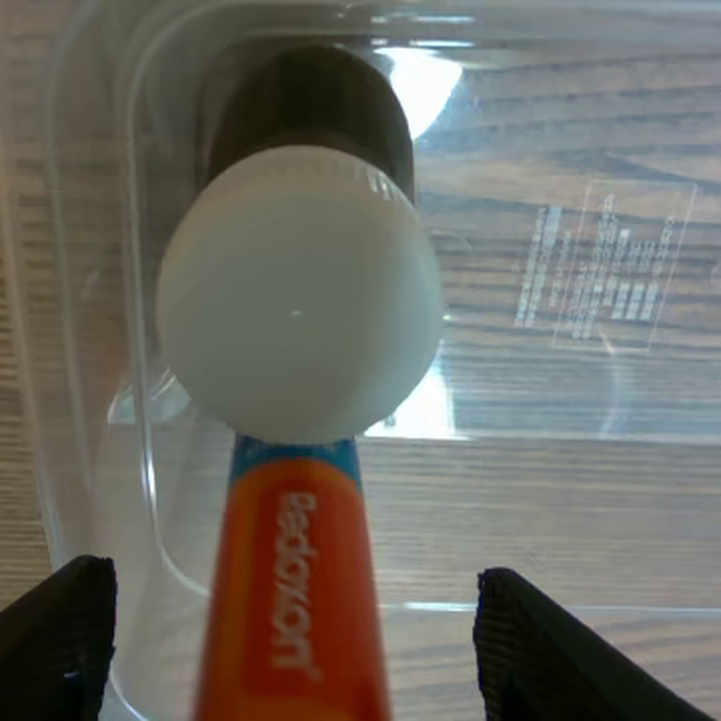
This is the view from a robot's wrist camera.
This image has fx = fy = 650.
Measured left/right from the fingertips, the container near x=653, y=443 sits 4.6 inches right.
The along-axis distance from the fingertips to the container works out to 4.1 inches.
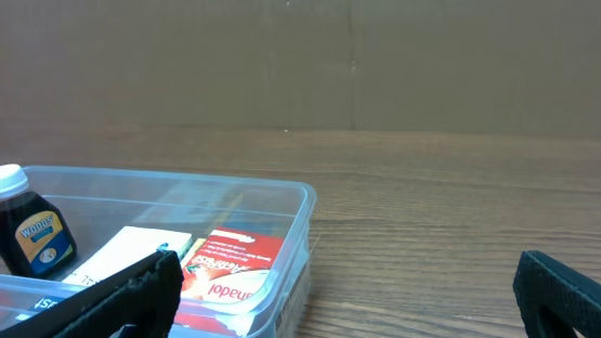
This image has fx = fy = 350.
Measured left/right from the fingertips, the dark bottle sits 11.5 inches left.
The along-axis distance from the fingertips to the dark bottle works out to 7.4 inches.
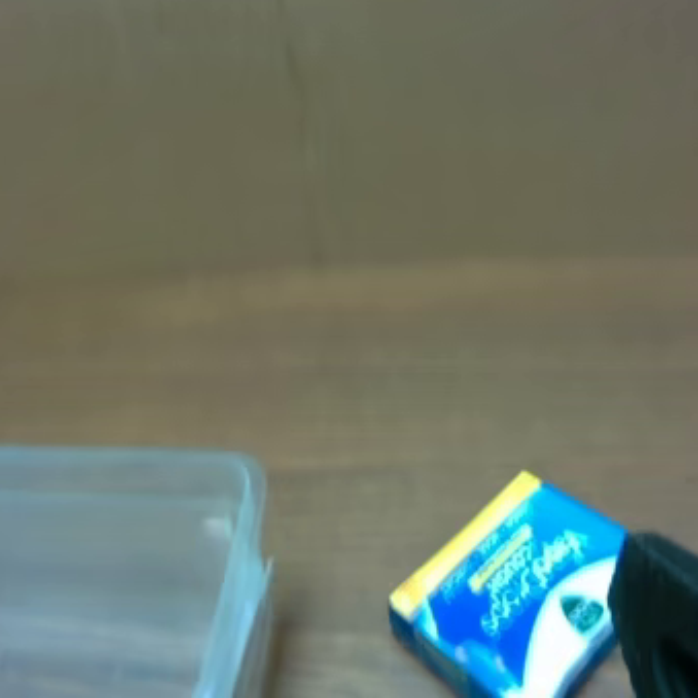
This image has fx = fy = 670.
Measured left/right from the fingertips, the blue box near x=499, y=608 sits 3.9 inches right.
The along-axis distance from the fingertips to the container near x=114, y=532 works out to 8.6 inches.
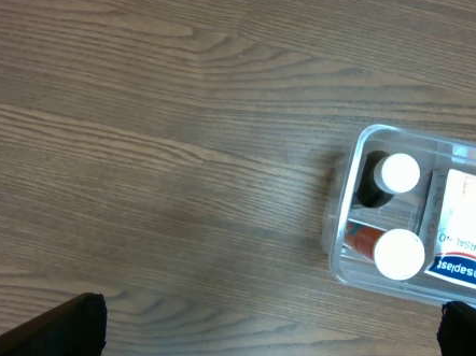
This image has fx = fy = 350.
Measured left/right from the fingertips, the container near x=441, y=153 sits 5.9 inches right.
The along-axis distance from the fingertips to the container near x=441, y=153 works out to 8.7 inches.
